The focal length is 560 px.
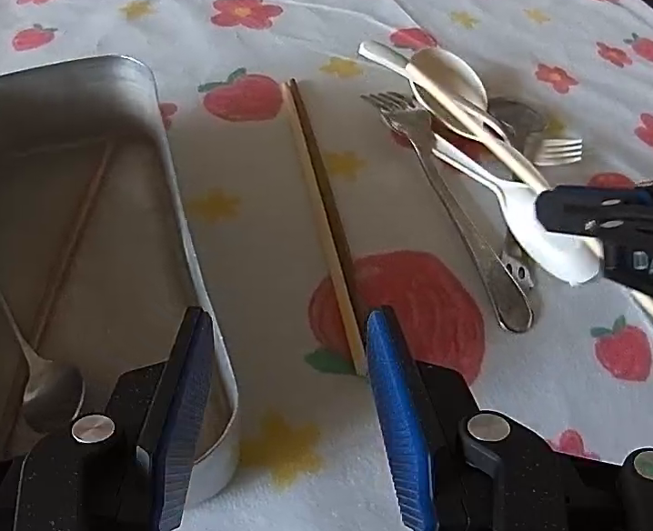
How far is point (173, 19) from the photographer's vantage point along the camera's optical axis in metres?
0.371

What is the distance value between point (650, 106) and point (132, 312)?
1.283 ft

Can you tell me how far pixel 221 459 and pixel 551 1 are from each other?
0.493m

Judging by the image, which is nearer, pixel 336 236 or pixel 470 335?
pixel 470 335

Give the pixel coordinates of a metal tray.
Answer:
(157, 146)

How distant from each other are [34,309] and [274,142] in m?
0.157

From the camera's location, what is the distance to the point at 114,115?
27.7cm

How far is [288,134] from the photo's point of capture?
0.309m

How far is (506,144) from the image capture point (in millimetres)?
295

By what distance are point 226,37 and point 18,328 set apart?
0.246 m

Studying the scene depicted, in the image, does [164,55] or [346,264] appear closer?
[346,264]

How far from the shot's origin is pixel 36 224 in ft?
0.826

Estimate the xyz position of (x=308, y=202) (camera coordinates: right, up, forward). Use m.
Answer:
(-0.009, 0.032, 0.280)

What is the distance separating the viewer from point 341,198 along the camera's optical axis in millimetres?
284

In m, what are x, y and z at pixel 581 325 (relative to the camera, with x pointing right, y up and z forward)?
(0.124, -0.033, 0.252)

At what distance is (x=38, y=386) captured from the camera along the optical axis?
20.1 centimetres

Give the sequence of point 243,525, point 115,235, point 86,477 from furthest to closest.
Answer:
point 115,235, point 243,525, point 86,477

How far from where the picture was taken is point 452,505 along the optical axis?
0.244 feet
